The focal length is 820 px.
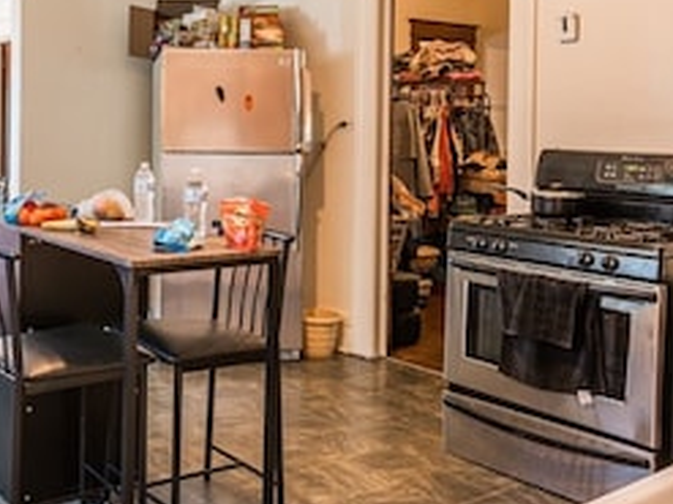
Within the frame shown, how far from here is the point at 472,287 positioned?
3357 mm

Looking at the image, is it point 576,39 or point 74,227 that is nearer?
point 74,227

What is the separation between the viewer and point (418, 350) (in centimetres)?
505

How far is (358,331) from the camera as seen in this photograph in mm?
4740

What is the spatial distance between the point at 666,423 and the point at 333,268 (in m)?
2.13

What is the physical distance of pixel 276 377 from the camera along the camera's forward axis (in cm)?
235

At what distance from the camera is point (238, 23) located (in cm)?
444

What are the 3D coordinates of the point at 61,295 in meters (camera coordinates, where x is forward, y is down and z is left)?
(2.53, 0.15, 0.87)

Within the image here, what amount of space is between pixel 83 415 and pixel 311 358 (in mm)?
2175

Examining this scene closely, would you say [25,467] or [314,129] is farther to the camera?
[314,129]

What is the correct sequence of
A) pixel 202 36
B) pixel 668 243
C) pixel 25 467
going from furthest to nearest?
pixel 202 36, pixel 668 243, pixel 25 467

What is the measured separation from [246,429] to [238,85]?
70.5 inches

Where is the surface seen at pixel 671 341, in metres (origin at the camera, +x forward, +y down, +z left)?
(2.97, 0.26, -1.00)

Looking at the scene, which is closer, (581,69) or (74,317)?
(74,317)

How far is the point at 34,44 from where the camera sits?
4.32 metres

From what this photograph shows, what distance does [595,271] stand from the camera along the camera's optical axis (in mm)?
3019

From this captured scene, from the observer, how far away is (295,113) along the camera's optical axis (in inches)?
172

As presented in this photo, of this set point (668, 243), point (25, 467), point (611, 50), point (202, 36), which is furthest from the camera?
point (202, 36)

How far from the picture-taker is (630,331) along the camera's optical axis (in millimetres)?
2977

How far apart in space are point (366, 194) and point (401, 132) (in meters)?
1.49

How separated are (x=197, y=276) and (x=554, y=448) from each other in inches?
75.5

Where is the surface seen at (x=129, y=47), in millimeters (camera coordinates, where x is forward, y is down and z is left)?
(4755, -1240, 1243)

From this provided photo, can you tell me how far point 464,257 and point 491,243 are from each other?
0.43 ft
